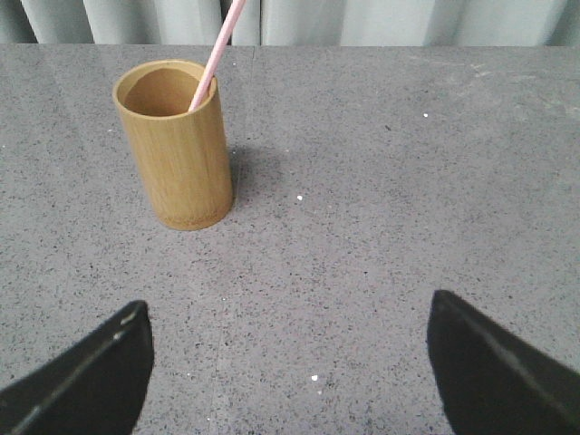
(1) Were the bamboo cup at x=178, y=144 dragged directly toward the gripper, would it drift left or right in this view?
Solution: right
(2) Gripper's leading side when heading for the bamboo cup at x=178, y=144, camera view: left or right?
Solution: left
